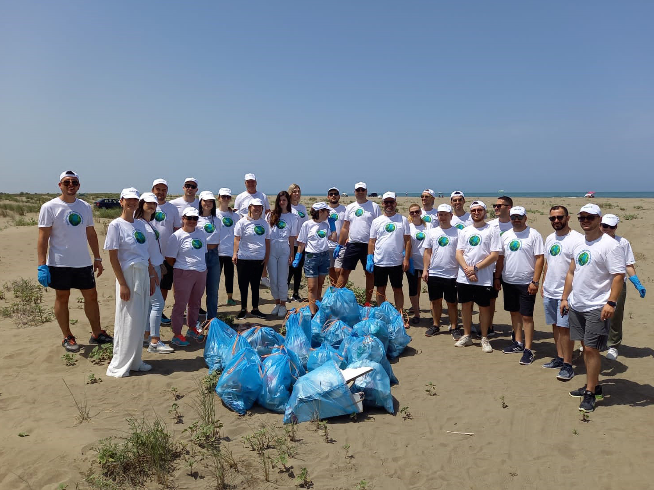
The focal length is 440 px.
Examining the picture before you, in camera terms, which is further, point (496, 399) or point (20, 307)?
point (20, 307)

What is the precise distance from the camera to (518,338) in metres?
6.22

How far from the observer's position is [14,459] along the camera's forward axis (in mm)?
3388

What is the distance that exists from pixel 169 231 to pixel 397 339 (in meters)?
3.59

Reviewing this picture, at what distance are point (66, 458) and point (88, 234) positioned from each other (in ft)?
10.4

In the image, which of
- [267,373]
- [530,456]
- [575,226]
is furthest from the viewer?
[575,226]

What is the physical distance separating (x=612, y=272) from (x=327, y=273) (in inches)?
166

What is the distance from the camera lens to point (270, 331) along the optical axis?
5.29m

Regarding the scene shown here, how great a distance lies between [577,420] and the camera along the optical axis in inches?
170

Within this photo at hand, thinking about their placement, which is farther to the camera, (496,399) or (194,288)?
(194,288)

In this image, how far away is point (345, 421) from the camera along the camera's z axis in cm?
420

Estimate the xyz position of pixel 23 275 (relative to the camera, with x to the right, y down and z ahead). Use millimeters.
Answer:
(-7262, 725, 10522)

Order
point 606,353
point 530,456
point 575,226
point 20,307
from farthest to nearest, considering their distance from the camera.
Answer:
point 575,226
point 20,307
point 606,353
point 530,456

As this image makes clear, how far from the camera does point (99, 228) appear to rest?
1748 cm

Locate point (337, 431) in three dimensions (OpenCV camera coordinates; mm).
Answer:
(94, 1695, 4013)

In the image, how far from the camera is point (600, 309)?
4.43 m

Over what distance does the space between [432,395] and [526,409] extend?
94 centimetres

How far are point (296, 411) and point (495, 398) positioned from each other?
221cm

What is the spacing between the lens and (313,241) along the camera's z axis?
723 centimetres

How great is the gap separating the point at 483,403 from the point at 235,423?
8.44 feet

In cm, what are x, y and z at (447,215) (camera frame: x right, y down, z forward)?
(178, -44, 654)

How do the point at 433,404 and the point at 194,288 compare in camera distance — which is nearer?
the point at 433,404

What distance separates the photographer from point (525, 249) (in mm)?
5772
